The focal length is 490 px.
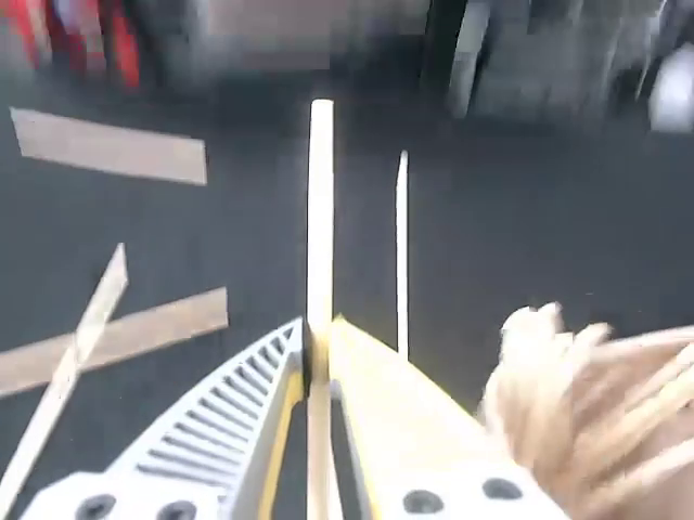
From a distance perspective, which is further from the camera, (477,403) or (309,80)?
(309,80)

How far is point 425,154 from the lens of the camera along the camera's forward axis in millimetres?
428

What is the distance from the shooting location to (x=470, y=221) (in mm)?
394

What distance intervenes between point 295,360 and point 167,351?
0.268m

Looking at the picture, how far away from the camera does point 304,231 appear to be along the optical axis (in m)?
0.398

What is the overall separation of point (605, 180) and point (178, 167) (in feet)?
1.187

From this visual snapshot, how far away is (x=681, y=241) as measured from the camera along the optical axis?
37.6 cm

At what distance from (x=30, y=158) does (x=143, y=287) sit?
0.185 metres

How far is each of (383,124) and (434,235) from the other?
0.123 m

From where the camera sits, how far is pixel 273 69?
492mm

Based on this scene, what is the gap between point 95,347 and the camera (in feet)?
1.182

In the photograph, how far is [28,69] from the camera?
1.655ft

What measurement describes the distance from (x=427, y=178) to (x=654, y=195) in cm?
18.0

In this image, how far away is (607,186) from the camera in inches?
15.88

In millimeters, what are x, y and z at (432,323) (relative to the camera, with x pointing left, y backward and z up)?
(-70, -354, -50)

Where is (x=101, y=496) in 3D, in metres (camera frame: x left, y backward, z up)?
(0.034, -0.073, -0.036)

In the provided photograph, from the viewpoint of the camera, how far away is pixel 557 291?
1.187 feet

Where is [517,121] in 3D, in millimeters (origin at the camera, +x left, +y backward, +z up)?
(-163, -441, 118)

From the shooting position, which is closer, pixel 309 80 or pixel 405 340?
pixel 405 340

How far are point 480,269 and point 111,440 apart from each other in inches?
11.23
